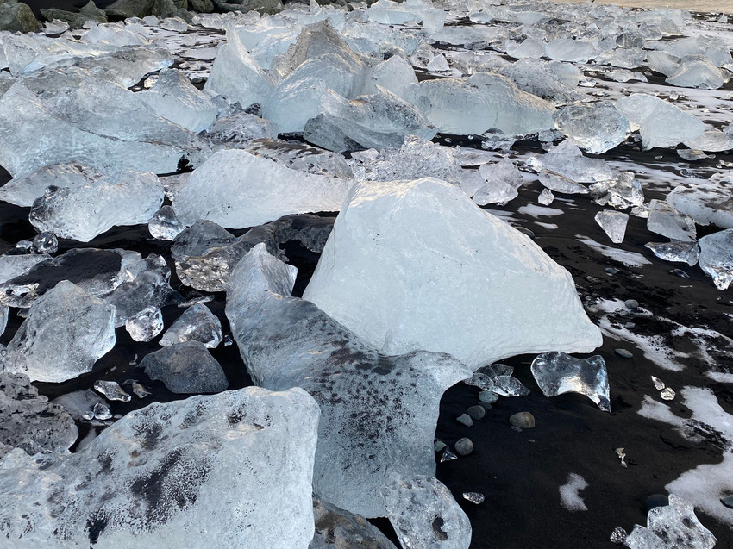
Euclidean the ice chunk located at (443,278)–the small ice fragment located at (573,377):
0.5 m
